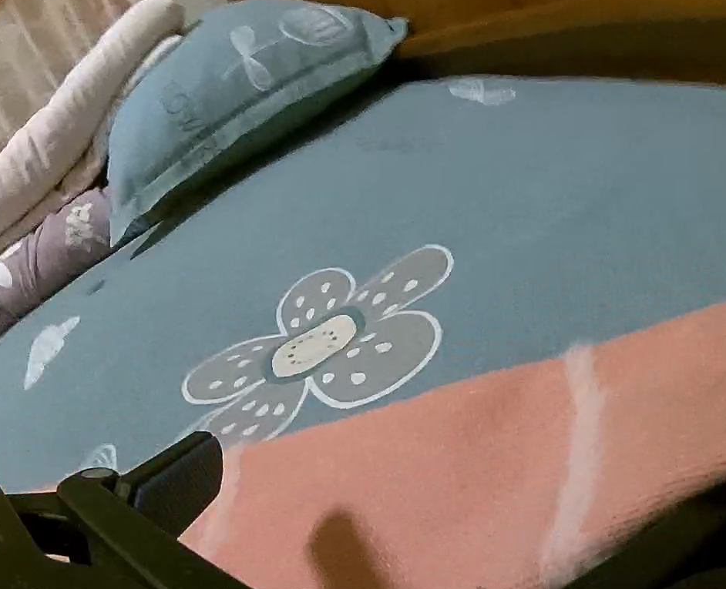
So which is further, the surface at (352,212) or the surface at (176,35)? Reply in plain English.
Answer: The surface at (176,35) is the more distant one.
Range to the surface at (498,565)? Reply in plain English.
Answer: Estimated at 10.9 cm.
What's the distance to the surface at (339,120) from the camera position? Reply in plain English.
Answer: Maybe 67.0 cm.
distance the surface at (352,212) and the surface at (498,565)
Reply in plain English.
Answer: It's about 31.0 cm.
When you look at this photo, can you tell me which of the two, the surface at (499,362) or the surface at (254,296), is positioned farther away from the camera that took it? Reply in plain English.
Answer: The more distant is the surface at (254,296).
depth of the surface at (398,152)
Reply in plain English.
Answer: Around 46.1 cm.
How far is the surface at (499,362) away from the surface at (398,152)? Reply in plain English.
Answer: Roughly 30.0 cm in a straight line.
